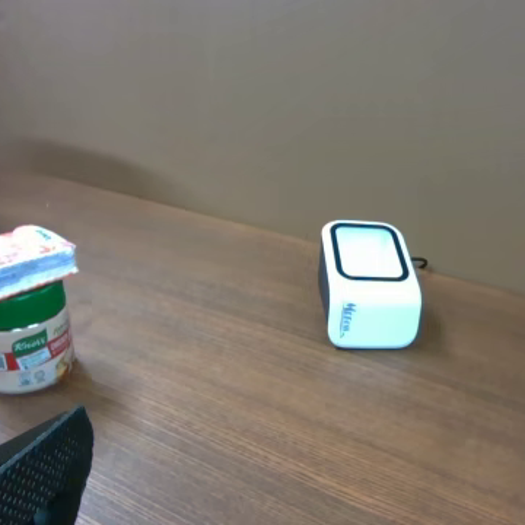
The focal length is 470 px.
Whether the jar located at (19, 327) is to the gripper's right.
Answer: no
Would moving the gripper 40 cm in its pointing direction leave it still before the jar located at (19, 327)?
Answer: no
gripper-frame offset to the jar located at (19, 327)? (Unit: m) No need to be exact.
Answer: left by 0.21 m, then down by 0.11 m, then forward by 0.21 m
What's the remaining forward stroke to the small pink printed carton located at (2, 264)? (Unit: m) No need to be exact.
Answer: 0.21 m
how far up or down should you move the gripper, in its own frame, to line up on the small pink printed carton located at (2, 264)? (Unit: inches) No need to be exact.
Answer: down by 2 in
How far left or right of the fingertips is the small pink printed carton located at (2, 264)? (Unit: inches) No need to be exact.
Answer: left by 8 in
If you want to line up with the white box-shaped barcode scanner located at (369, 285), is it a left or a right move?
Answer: right
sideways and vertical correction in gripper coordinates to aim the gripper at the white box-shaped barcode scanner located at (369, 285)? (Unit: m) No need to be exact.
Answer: right by 0.04 m, then down by 0.13 m
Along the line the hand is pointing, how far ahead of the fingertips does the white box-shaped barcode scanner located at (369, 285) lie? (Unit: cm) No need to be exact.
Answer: 33 cm
